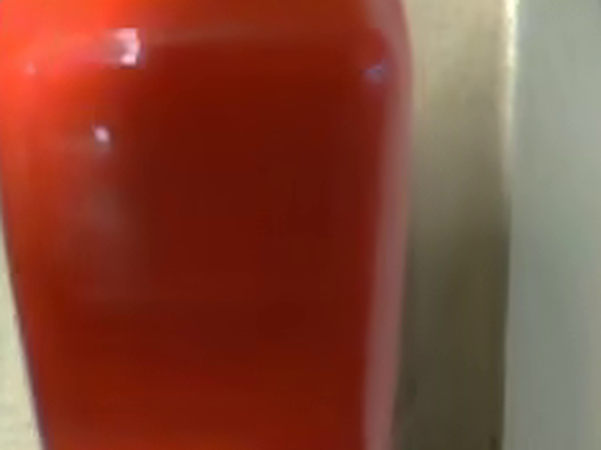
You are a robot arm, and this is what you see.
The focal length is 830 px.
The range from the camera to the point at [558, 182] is 11.6 cm.
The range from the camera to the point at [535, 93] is 10.4 cm.
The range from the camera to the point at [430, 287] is 10.1 cm.
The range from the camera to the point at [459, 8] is 10.0 cm.
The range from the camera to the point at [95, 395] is 5.3 cm.
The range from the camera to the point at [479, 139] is 9.7 cm.
